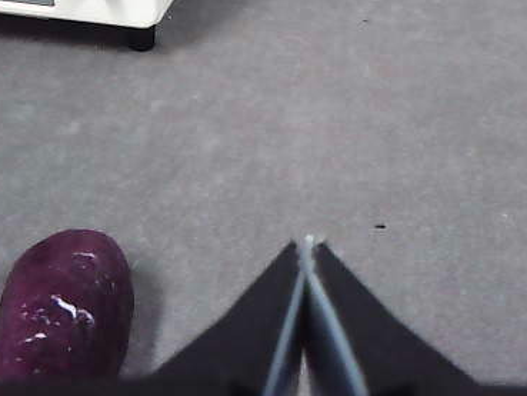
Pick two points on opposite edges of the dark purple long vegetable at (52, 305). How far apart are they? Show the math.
Actual size: about 4.3 cm
Endpoints: (0, 305), (132, 305)
Apparent size = 132 - 0 = 132 px
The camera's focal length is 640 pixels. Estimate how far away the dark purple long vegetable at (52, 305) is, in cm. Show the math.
Depth = focal length * actual size / apparent size = 640 * 4.3 / 132 = 20.8 cm
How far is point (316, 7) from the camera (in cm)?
53.2
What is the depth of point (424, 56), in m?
0.48
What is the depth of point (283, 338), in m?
0.09
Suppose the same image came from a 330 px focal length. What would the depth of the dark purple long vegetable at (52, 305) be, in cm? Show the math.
Depth = focal length * actual size / apparent size = 330 * 4.3 / 132 = 10.8 cm
